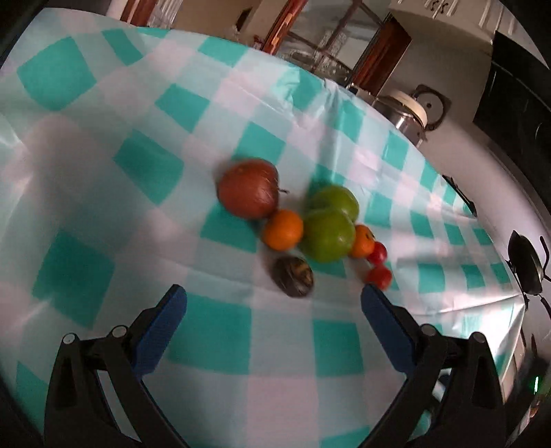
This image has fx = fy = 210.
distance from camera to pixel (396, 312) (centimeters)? 7.3 centimeters
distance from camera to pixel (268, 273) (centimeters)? 18.9 centimeters
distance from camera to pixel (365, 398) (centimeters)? 13.1 centimeters
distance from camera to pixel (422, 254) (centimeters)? 30.5 centimeters
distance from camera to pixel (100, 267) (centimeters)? 11.1 centimeters
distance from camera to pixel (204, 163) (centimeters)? 20.9 centimeters
